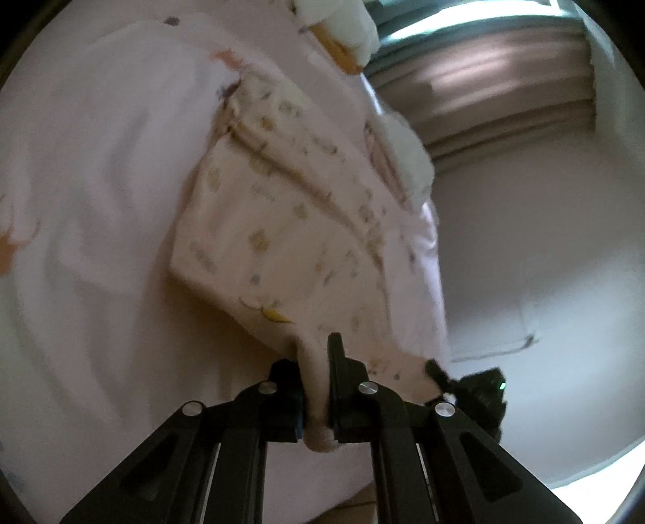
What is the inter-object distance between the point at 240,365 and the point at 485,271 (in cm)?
139.2

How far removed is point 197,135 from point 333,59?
51.5cm

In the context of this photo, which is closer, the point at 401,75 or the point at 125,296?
the point at 125,296

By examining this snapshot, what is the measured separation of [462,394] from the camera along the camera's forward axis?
22.9cm

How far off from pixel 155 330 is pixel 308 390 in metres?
0.11

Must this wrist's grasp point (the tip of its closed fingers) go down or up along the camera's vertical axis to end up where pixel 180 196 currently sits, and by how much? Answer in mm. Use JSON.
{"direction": "up", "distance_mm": 95}

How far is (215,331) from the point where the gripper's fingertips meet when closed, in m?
0.09

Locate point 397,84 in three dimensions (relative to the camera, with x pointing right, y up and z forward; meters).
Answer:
(0.401, 0.992, 0.987)

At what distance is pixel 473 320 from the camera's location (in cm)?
114.1

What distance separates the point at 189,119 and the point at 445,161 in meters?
1.61

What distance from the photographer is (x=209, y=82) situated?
218mm

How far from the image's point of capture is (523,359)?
91.2 cm

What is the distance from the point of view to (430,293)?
0.77 metres

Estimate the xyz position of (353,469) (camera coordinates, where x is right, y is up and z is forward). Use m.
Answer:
(0.040, -0.255, 0.238)

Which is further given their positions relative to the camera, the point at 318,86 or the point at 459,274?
the point at 459,274

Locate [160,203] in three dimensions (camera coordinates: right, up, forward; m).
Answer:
(-0.124, 0.052, 0.154)

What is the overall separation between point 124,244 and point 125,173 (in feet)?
0.19

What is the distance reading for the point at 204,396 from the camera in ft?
0.46

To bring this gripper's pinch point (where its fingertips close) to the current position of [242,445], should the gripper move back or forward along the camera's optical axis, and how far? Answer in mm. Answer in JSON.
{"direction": "back", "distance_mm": 77}

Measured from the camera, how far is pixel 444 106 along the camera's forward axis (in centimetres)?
106.4

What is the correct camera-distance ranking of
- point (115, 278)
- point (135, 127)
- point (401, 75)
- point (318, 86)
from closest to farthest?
point (115, 278) < point (135, 127) < point (318, 86) < point (401, 75)

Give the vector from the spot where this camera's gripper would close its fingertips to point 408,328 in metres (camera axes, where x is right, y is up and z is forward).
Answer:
(0.191, -0.093, 0.383)

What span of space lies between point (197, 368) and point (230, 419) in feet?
0.34

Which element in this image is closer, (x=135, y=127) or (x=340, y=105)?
(x=135, y=127)

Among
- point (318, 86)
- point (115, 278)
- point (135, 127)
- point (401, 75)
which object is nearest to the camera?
point (115, 278)

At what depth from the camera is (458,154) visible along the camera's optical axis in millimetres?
1306

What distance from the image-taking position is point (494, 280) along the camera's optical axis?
44.14 inches
